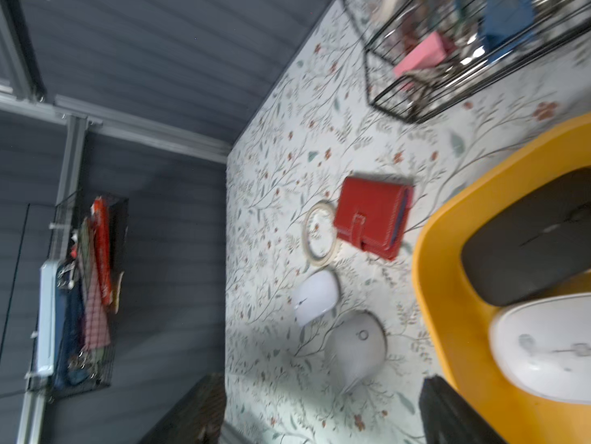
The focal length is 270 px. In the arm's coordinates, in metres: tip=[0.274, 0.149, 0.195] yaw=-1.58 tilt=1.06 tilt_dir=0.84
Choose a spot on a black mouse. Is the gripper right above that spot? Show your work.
Black mouse: at (555, 232)
Spot straight below the gripper: (507, 336)
Offset right in the picture ≈ 0.030 m
Offset up in the picture ≈ 0.064 m
Picture right, in the arm's axes = (cos(yaw), sin(yaw)) = (cos(-1.58), sin(-1.58)) = (-0.009, -1.000)
Picture up, in the arm's axes = (-sin(yaw), cos(yaw)) = (1.000, -0.009)
Move = offset right · picture right + offset up · picture up = 0.030 · (-0.009, -1.000) + 0.064 · (1.000, -0.009) = (0.064, -0.031) m
New position = tip + move = (0.274, 0.149) + (0.064, -0.031) = (0.338, 0.118) m
Distance to move = √(0.064² + (-0.031)²) = 0.071 m
Lined up (within 0.02 m)? 0.071 ≥ 0.02, so no
